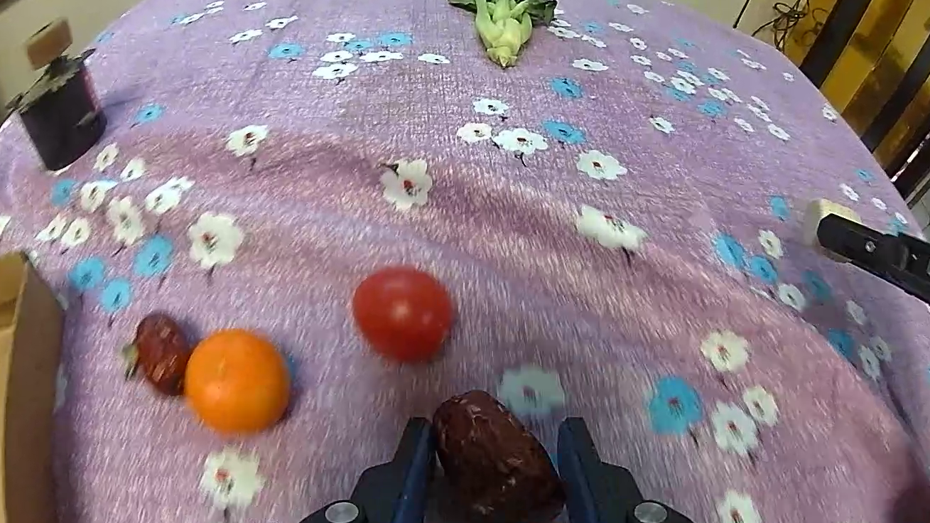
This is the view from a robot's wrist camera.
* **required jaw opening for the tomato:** 3.1 centimeters.
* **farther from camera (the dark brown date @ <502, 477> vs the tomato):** The tomato.
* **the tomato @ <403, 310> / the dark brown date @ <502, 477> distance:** 5.5 centimeters.
